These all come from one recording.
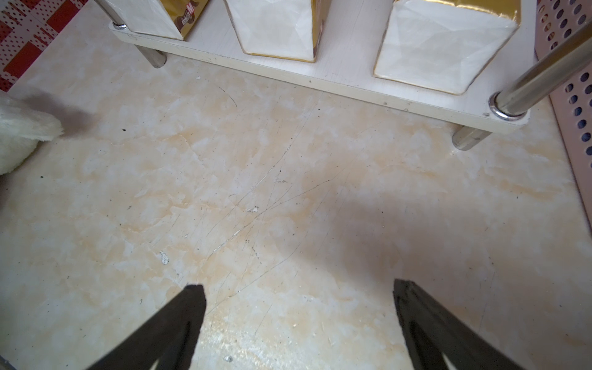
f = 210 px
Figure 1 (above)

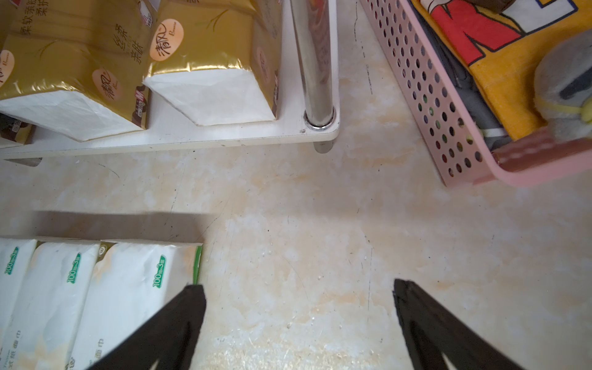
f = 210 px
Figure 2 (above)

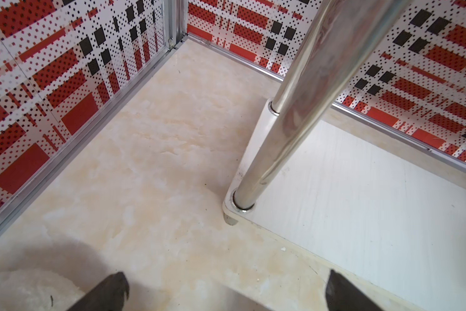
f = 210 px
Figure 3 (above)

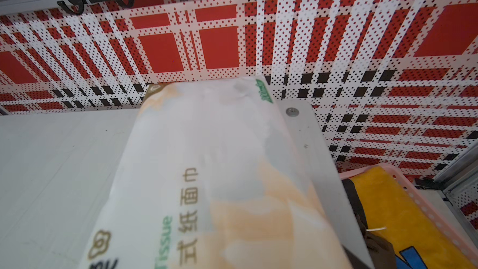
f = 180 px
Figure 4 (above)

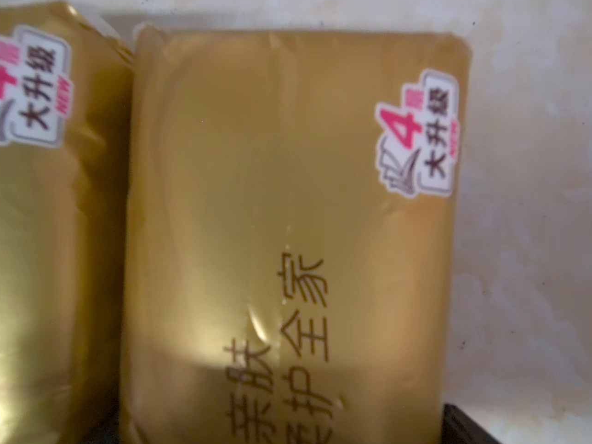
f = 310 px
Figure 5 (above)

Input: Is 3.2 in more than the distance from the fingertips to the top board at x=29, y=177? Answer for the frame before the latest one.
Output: No.
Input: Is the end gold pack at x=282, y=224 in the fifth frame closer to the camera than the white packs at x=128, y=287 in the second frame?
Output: Yes.
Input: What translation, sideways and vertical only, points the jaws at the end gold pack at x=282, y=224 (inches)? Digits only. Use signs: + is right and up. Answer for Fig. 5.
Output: [0.0, 2.5]
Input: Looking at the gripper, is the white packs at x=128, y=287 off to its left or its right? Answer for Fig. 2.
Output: left
